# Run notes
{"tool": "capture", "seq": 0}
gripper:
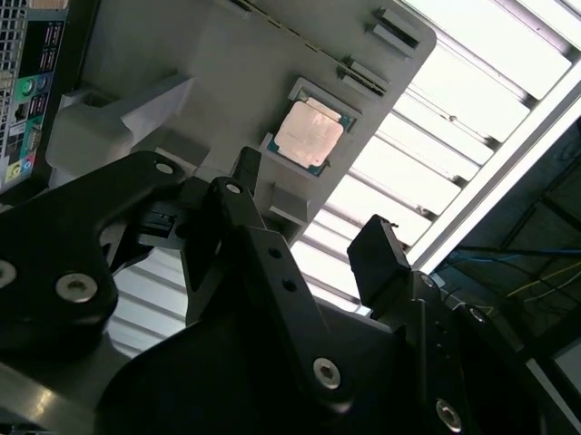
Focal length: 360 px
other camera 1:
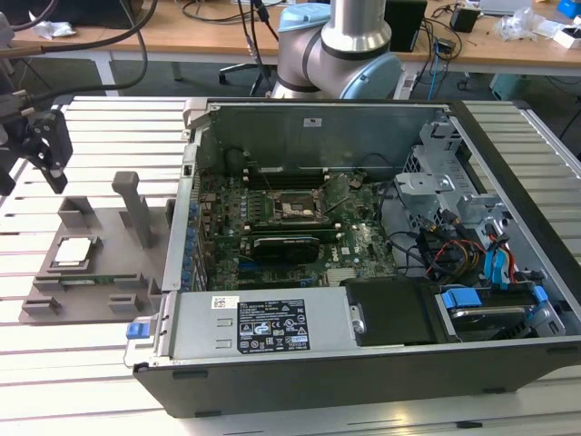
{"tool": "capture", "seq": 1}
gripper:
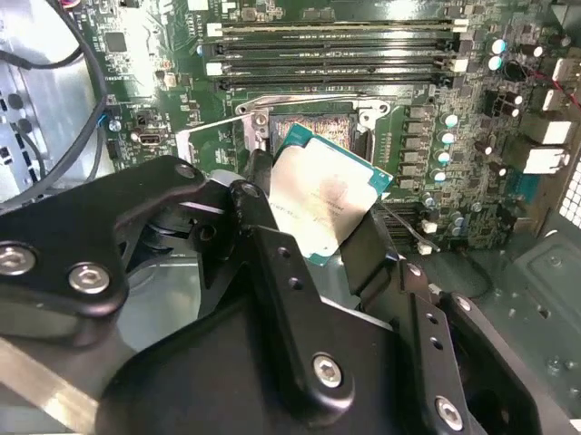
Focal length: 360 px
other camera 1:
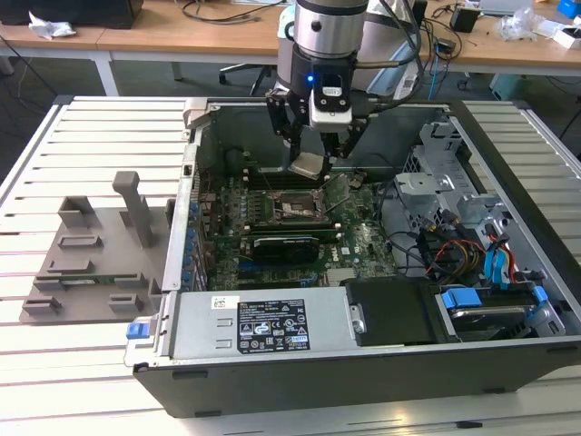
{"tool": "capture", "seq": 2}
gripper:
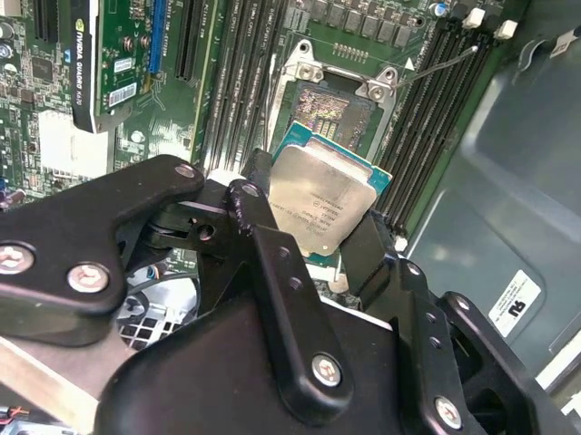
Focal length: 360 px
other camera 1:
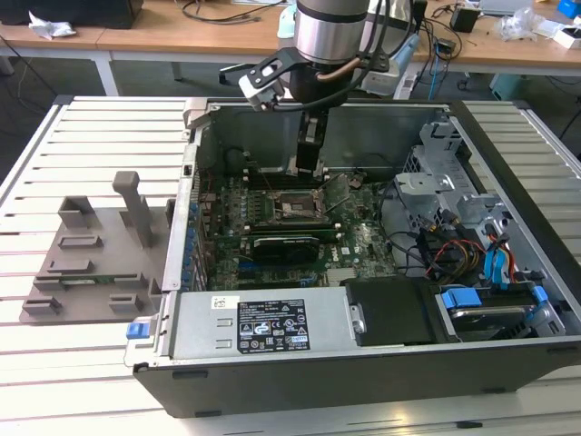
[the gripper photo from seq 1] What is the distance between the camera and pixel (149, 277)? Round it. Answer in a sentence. Pixel (149, 277) sits 28 centimetres from the camera.
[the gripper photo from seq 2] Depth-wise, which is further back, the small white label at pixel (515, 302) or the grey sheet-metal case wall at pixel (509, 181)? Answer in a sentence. When the small white label at pixel (515, 302) and the grey sheet-metal case wall at pixel (509, 181) are compared by camera distance, the farther is the grey sheet-metal case wall.
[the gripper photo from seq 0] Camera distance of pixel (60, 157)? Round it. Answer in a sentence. The depth of pixel (60, 157) is 15 centimetres.
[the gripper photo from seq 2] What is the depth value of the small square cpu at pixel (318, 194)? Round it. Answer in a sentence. The range from the camera to the small square cpu at pixel (318, 194) is 14 centimetres.
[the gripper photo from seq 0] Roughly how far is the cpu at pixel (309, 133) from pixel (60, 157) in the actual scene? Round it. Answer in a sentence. As the crow flies, the cpu at pixel (309, 133) to pixel (60, 157) is 17 centimetres.
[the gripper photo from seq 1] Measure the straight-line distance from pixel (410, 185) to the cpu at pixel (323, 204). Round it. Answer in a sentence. The vector from pixel (410, 185) to the cpu at pixel (323, 204) has a length of 15 centimetres.
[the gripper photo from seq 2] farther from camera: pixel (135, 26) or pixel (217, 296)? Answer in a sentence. Depth comparison of pixel (135, 26) and pixel (217, 296): the farther is pixel (135, 26).
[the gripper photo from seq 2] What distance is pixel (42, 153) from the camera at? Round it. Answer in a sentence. From where the picture was taken, pixel (42, 153) is about 24 centimetres away.
